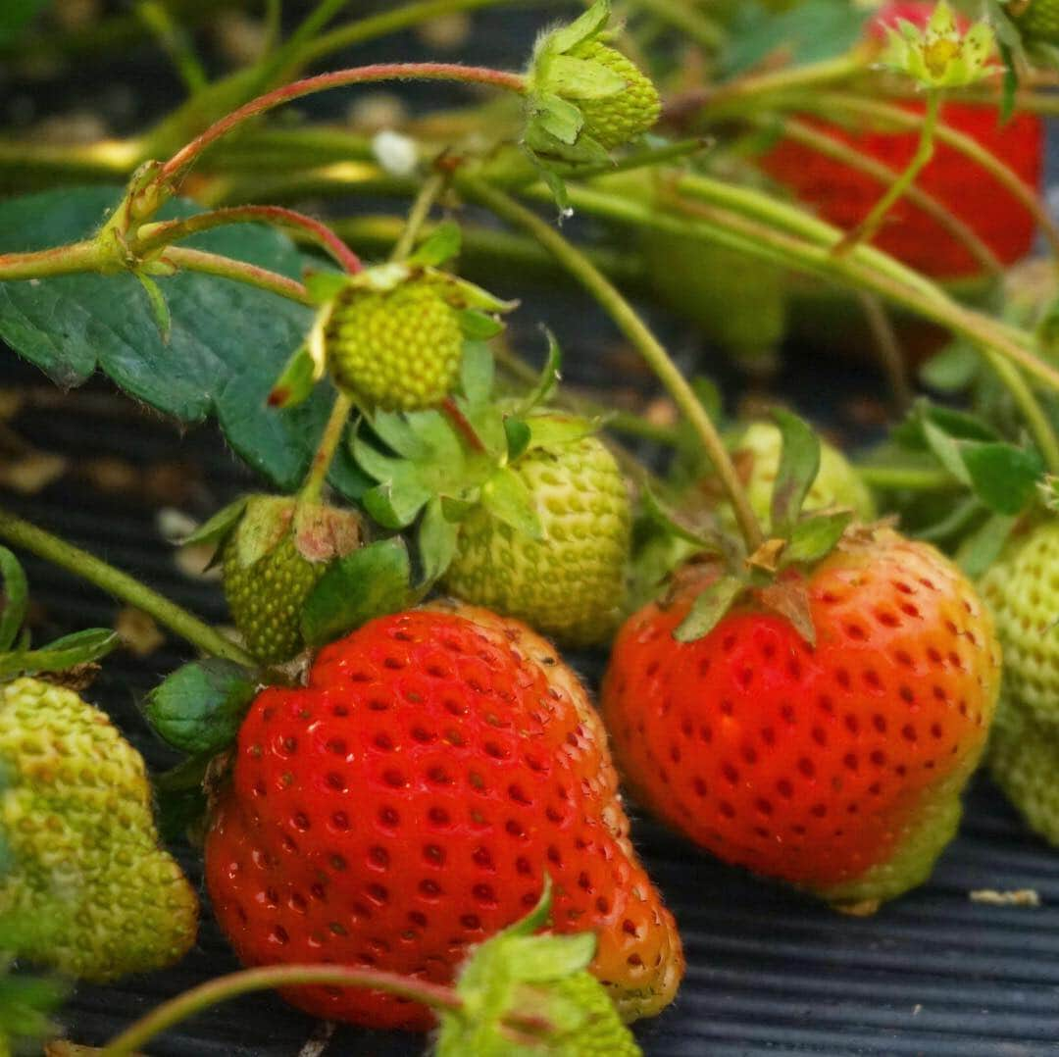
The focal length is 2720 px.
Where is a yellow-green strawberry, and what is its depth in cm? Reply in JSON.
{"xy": [561, 547], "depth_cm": 26.5}
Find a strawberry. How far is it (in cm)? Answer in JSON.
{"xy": [430, 818], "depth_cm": 23.3}
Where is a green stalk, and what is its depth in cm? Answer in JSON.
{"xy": [633, 335], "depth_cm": 27.4}
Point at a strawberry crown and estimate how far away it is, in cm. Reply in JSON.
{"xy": [463, 460], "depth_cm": 25.5}
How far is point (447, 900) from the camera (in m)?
0.23
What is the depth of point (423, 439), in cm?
25.3
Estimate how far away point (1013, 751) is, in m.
0.28
